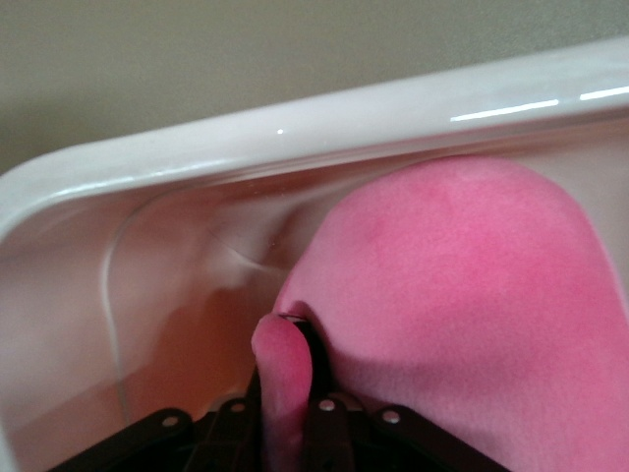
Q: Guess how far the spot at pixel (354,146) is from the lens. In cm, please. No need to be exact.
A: 8cm
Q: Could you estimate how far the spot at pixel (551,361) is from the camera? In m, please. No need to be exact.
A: 0.15m
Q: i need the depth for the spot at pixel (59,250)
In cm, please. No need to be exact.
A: 13cm
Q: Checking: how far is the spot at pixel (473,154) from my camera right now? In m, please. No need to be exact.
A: 0.17m
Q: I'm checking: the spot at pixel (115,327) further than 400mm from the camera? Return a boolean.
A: false
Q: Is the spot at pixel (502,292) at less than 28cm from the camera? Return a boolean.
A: true
